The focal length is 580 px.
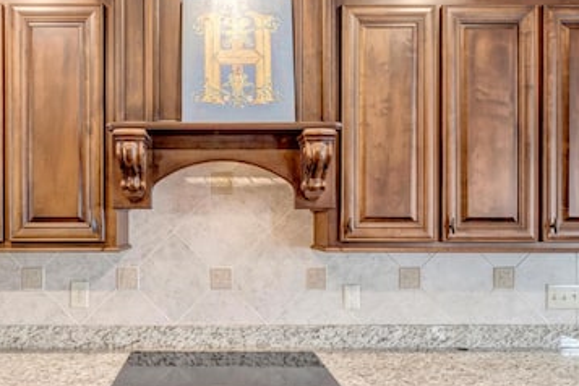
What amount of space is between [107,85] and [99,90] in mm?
35

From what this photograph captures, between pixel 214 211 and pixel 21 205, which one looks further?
pixel 214 211

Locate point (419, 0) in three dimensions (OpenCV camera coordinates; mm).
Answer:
(471, -710, 2265)

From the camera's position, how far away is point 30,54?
2061mm

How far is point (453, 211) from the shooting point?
88.0 inches

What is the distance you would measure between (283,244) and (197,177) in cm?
46

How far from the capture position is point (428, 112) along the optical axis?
7.34ft

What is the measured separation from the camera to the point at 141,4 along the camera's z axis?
2056mm

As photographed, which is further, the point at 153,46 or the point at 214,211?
the point at 214,211

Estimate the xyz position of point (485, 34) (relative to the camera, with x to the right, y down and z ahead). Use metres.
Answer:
(0.72, -0.58, 2.29)

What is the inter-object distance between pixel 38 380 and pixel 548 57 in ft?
7.13

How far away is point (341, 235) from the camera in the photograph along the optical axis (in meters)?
2.19

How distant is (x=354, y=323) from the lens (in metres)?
2.47

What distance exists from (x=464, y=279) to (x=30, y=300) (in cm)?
185

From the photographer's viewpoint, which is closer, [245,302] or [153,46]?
[153,46]

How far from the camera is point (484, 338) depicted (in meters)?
2.54

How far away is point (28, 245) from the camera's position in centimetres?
204

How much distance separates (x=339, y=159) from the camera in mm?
2166

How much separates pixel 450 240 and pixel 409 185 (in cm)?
26

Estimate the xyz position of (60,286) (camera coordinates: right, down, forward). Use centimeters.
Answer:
(-97, 39, 234)

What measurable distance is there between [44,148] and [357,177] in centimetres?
116
